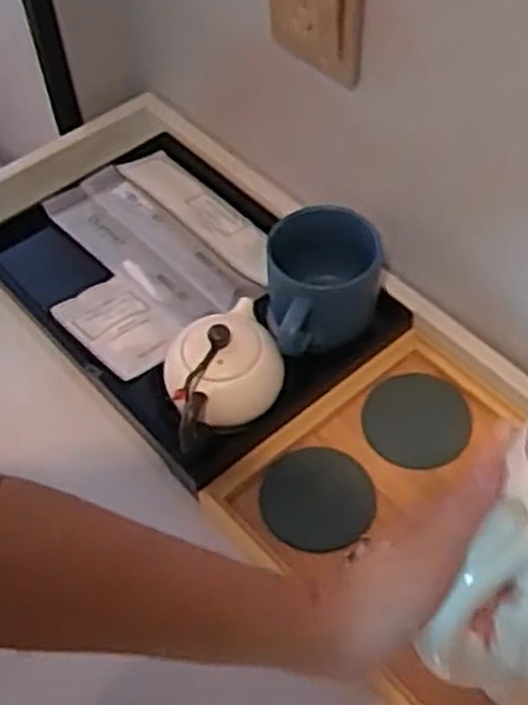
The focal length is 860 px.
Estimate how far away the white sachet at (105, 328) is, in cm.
69.2
